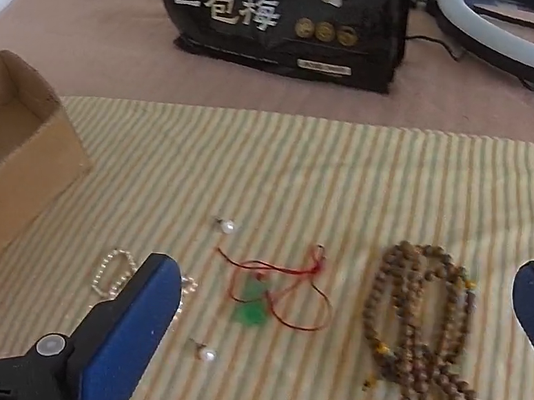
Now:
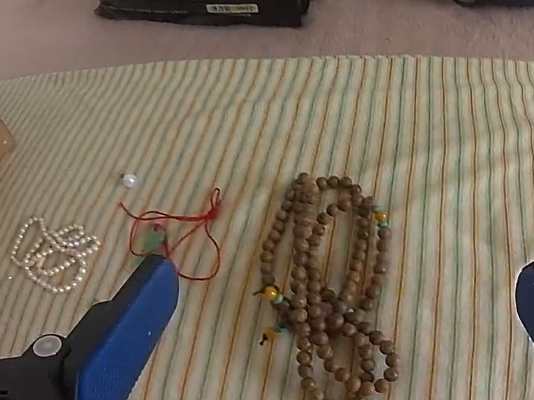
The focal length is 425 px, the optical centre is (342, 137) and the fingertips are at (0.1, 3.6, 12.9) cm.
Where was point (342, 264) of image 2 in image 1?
[433, 324]
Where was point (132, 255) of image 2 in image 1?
[232, 300]
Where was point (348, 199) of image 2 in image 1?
[442, 267]
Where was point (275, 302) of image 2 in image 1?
[383, 355]
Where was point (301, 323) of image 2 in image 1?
[406, 374]
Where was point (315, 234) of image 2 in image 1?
[416, 297]
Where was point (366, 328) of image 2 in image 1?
[455, 379]
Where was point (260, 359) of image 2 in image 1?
out of view
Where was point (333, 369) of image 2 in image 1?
out of view
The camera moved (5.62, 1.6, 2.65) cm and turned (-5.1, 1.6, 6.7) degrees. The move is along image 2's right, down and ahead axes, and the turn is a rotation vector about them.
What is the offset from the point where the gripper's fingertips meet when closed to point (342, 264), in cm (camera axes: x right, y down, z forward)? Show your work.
Same point in image 1: (433, 324)
Lens distortion: too large to triangulate
Estimated depth ≈ 20.4 cm
Right of the camera ≈ 0.0 cm
Down from the camera ≈ 6.3 cm
From the fingertips = (right, down, depth) − fingertips = (0.0, 6.3, 20.4) − (0.1, 3.6, 12.9) = (-0.1, 2.7, 7.5) cm
Between the fingers? no
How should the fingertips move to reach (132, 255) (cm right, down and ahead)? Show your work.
Same point in image 1: (232, 300)
Lens distortion: too large to triangulate
Estimated depth ≈ 20.8 cm
Right of the camera ≈ -11.6 cm
Down from the camera ≈ 6.5 cm
From the fingertips = (right, down, depth) − fingertips = (-11.6, 6.5, 20.8) − (0.1, 3.6, 12.9) = (-11.7, 2.9, 7.9) cm
Between the fingers? no
